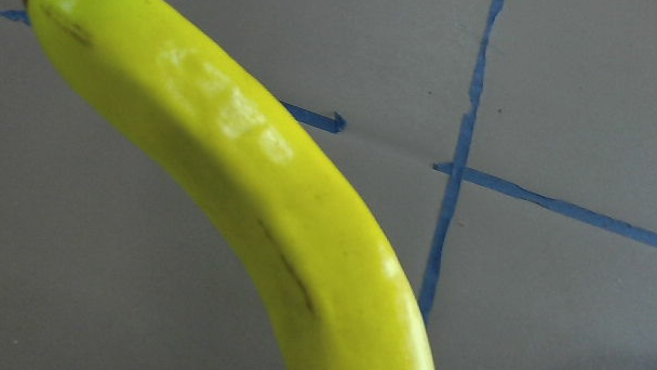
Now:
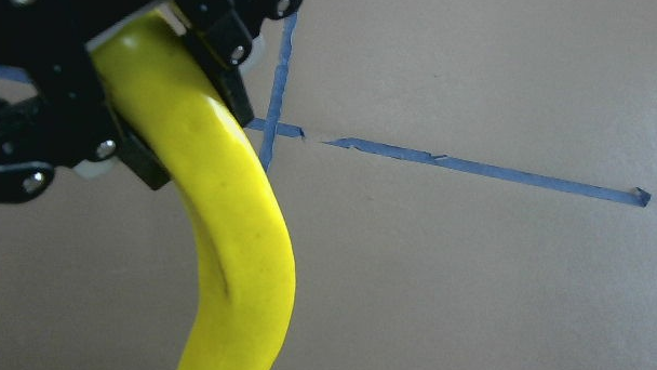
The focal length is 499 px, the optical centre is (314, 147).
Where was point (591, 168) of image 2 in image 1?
[291, 83]
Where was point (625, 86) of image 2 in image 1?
[384, 2]
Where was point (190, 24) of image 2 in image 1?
out of view
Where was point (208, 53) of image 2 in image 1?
moved
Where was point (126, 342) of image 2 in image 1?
out of view
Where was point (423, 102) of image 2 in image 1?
out of view
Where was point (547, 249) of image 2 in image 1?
hidden
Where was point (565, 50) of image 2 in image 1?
out of view
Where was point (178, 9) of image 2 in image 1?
moved
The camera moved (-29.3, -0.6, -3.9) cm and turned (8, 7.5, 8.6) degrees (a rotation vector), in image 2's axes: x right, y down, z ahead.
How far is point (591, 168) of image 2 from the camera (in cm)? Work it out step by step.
Match in image 1: (291, 83)
Lens distortion: small
Without the rotation = (291, 83) rotated by (-8, -7.5, -8.6) degrees = (221, 162)
Shift in x = 221 - 591 = -370 px
Pixels from centre = 221 - 314 = -93 px
Depth = (focal length * move right - pixels from centre * move ahead) / shift = (499 * (-29.3) - (-93) * (-3.9)) / (-370) = (-14620.7 - 362.7) / (-370) = -14983.4 / (-370) = 40.5 cm
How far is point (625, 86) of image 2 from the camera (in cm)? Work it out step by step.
Match in image 1: (384, 2)
Lens distortion: small
Without the rotation = (384, 2) rotated by (-8, -7.5, -8.6) degrees = (301, 72)
Shift in x = 301 - 625 = -324 px
Pixels from centre = 301 - 314 = -13 px
Depth = (focal length * move right - pixels from centre * move ahead) / shift = (499 * (-29.3) - (-13) * (-3.9)) / (-324) = (-14620.7 - 50.7) / (-324) = -14671.4 / (-324) = 45.3 cm
